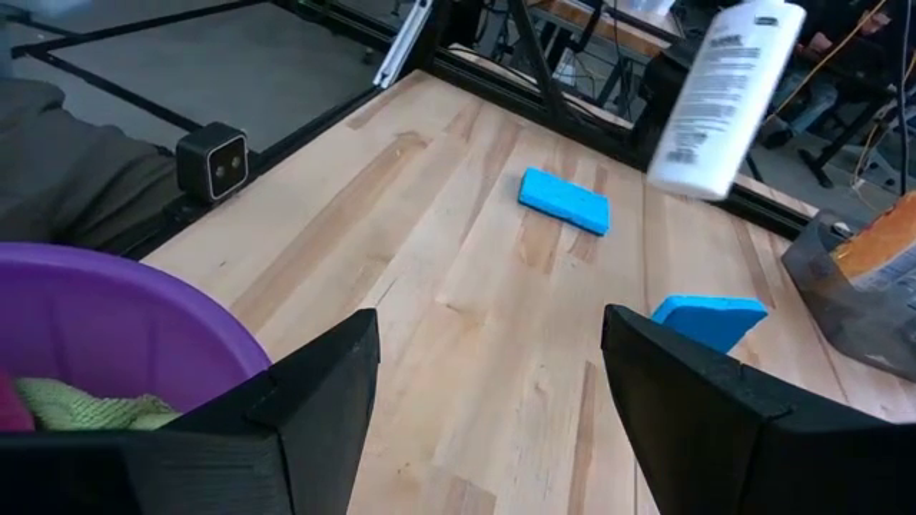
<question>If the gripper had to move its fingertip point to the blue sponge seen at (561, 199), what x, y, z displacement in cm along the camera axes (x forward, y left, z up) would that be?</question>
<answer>(40.8, -10.7, 8.0)</answer>
